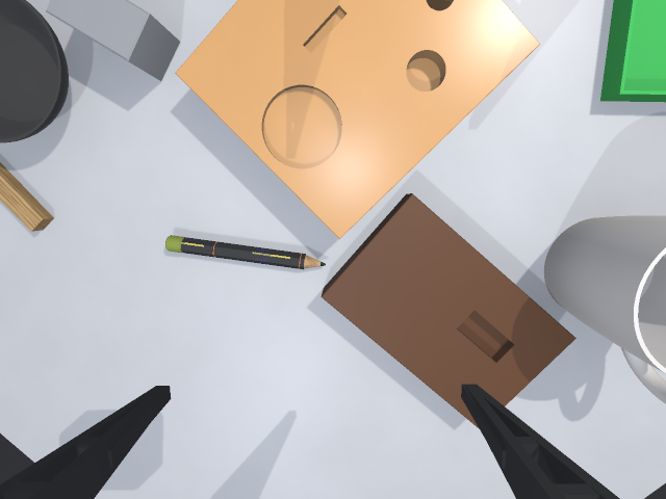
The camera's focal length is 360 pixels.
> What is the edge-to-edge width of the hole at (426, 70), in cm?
2.1
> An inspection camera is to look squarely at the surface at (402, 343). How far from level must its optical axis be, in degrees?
90
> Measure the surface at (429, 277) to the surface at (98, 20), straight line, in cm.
22.8
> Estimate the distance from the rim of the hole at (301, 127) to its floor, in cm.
0.4
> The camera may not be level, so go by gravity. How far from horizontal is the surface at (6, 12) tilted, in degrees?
50
